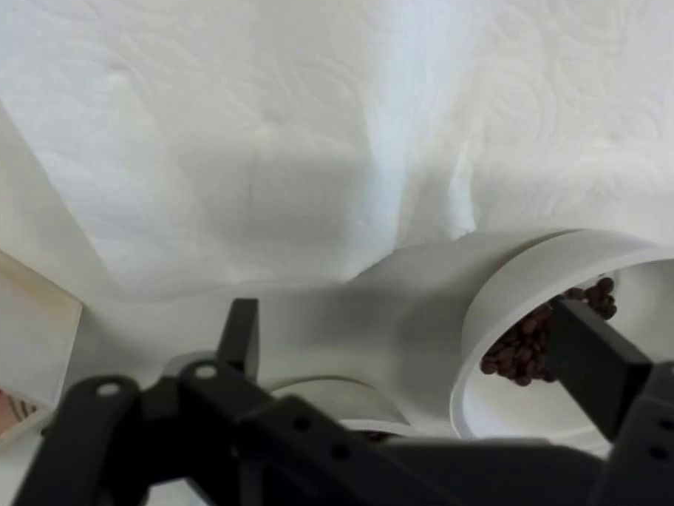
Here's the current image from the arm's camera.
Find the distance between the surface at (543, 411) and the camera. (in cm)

34.0 cm

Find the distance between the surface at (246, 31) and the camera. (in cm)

17.9 cm

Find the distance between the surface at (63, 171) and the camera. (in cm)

19.3 cm

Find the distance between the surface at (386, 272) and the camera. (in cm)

27.0 cm

